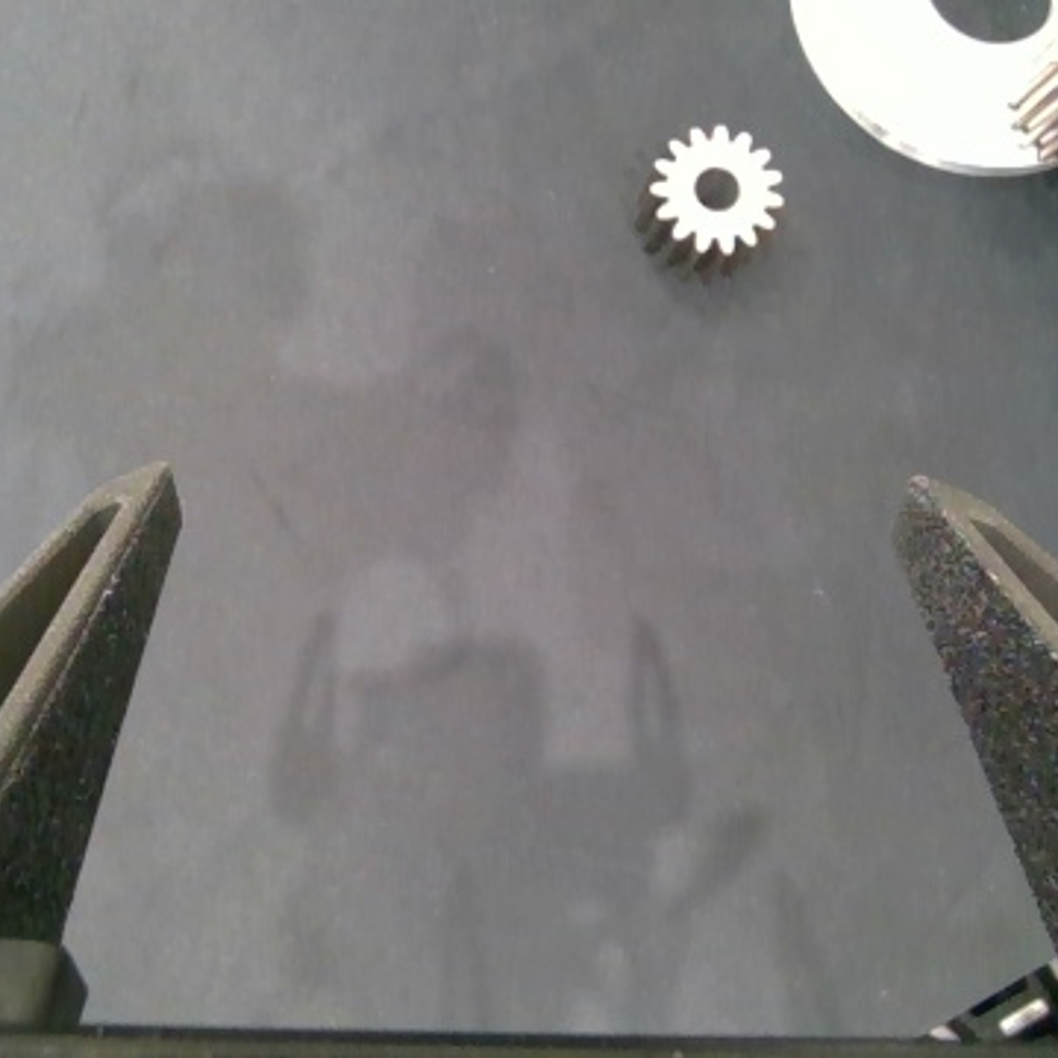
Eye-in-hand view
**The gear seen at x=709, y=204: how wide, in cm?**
4.0 cm

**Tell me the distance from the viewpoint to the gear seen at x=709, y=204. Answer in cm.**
31.2 cm

